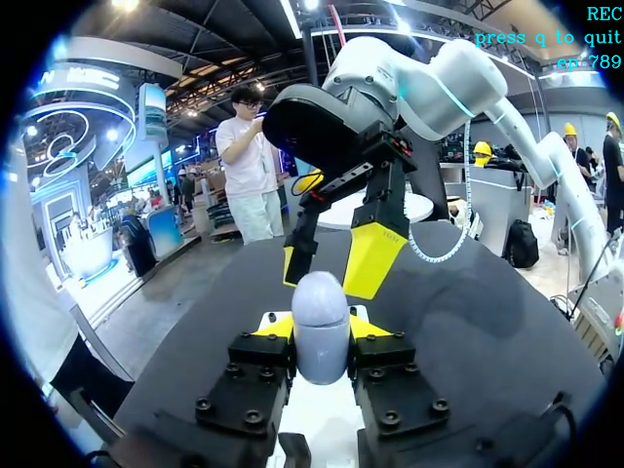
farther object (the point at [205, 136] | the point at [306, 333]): point at [205, 136]
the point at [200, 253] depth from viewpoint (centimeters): 267
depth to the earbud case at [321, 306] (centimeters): 8
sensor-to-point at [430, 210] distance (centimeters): 83
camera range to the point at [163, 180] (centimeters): 257
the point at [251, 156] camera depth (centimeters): 112
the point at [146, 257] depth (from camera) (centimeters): 205
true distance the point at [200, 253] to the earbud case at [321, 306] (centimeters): 316
